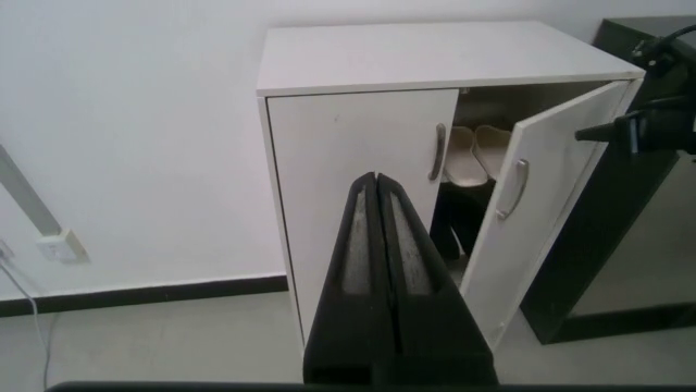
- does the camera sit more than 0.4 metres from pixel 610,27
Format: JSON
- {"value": true}
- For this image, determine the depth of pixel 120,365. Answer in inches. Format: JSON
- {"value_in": 37.5}
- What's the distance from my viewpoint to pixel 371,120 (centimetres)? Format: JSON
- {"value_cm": 46.5}
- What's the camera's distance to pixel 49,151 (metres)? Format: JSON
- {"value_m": 0.738}
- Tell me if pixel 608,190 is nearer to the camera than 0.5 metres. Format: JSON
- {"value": false}
